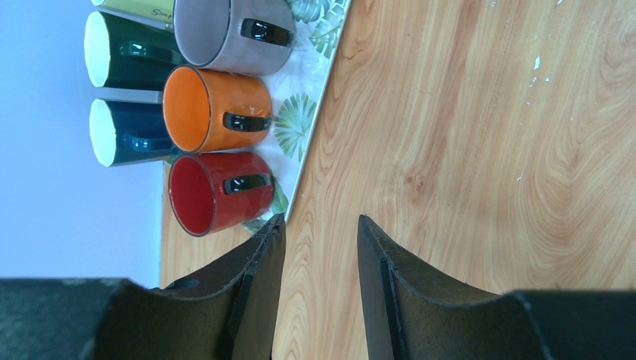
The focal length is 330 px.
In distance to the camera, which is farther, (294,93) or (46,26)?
(46,26)

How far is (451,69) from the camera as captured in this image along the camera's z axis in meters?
0.254

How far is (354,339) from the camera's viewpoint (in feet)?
1.132

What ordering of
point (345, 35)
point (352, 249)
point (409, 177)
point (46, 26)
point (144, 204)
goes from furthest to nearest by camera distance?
point (144, 204) > point (46, 26) > point (352, 249) > point (345, 35) > point (409, 177)

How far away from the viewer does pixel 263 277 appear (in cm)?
8.9

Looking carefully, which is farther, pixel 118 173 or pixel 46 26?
pixel 118 173

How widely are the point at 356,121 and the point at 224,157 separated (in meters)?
0.147

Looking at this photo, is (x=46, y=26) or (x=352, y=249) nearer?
(x=352, y=249)

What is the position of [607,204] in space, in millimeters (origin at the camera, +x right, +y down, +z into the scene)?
(183, 14, 207)

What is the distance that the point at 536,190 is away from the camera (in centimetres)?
23.0

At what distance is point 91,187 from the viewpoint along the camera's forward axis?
49.8 centimetres

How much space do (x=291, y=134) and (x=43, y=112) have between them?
347mm

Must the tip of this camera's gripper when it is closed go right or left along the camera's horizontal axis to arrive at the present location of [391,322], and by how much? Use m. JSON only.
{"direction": "right", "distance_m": 0.017}

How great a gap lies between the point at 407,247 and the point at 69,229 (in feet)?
1.662

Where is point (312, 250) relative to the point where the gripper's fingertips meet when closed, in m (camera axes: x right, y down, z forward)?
(-0.011, 0.059, 0.217)

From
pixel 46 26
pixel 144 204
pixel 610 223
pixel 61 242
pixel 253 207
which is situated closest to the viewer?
pixel 610 223

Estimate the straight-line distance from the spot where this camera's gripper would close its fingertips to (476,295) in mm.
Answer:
91

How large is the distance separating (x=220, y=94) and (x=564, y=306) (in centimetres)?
31.9

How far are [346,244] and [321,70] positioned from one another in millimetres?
179

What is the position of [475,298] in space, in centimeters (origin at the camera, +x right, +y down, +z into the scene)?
(2.9, 2.2, 6.1)

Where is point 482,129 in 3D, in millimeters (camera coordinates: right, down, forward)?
(121, -41, 246)

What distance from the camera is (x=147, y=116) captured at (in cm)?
39.4

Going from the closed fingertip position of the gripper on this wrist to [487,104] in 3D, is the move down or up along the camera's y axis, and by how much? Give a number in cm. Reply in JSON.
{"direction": "up", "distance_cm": 7.6}

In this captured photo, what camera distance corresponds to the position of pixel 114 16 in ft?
1.168

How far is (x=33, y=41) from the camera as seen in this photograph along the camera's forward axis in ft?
1.314

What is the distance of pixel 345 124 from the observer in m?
0.321

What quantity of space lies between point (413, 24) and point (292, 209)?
0.225 metres
